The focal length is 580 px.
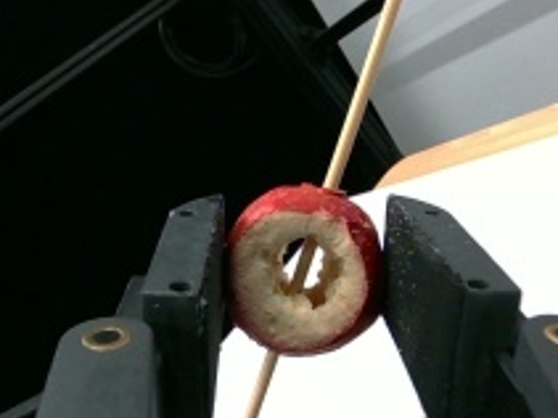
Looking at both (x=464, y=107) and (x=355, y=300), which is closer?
(x=355, y=300)

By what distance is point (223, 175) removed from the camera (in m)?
1.435

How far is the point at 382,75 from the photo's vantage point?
1691 mm

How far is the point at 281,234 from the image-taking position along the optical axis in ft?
0.339

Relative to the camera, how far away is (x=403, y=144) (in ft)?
5.864

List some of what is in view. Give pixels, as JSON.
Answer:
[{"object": "skewer", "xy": [368, 70]}]

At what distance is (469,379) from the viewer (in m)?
0.077

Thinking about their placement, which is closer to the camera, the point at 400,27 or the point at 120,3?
the point at 120,3

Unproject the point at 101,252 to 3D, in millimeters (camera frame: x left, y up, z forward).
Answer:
(388, -96, 1245)

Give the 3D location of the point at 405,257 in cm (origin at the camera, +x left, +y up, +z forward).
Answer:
(-2.1, -0.8, 9.5)

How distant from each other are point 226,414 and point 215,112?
3.680 feet

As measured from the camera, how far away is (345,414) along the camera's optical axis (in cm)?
30.9

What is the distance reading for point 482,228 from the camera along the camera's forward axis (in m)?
0.369

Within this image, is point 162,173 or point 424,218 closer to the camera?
point 424,218

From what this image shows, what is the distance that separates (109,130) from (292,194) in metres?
1.252

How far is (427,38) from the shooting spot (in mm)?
1547

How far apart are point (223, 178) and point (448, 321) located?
1368 mm

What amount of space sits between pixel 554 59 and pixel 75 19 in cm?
112.9
